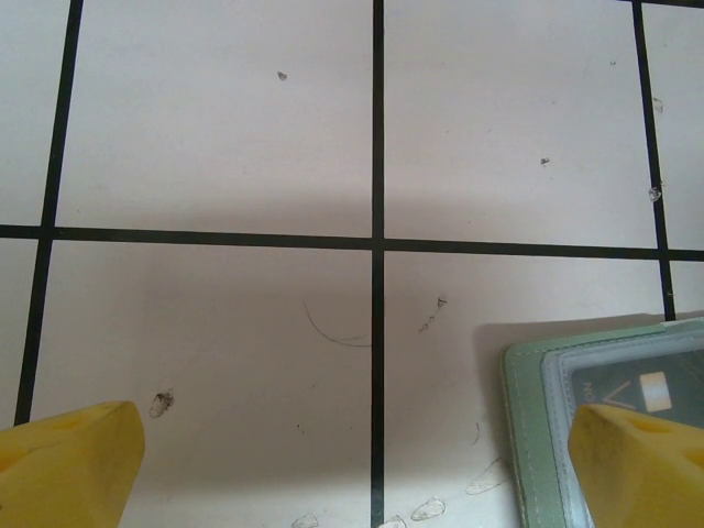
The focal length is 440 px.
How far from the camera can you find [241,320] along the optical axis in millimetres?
130

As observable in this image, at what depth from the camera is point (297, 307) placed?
13.2 centimetres

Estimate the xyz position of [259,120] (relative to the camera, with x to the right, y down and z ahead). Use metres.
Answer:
(-0.029, -0.047, 0.141)

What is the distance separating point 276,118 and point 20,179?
0.079 m

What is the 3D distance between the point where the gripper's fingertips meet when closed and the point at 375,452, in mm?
40

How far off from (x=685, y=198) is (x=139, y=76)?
19.1 cm

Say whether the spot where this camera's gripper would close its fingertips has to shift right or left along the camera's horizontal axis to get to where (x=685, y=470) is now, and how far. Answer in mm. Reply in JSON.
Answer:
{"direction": "right", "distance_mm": 49}

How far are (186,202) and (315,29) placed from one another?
2.92 inches

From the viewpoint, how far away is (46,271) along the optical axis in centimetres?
12.6

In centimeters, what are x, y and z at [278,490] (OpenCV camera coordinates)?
(-2.0, 6.4, 12.3)

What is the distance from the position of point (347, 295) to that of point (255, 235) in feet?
0.110

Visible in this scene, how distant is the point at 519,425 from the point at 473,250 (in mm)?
56

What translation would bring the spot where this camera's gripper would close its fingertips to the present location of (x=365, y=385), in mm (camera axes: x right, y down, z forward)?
(3, 2, 37)

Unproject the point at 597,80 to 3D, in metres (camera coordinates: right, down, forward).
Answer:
(0.090, -0.068, 0.157)

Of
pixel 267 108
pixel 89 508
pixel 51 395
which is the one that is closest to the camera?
pixel 89 508

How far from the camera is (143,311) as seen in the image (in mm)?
127

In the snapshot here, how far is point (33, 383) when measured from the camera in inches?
4.77

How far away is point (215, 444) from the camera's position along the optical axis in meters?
0.124

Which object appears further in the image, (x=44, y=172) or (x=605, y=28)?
(x=605, y=28)

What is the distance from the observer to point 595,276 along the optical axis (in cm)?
14.4

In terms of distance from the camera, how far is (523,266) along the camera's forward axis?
14.2cm

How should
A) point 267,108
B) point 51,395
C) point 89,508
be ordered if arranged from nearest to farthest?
point 89,508
point 51,395
point 267,108

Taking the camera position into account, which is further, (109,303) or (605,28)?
(605,28)

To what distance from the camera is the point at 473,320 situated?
5.41 inches

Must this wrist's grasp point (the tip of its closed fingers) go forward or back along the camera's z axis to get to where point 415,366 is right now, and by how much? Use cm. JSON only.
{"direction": "forward", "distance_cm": 3.9}

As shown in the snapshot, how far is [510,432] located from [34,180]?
0.164 m
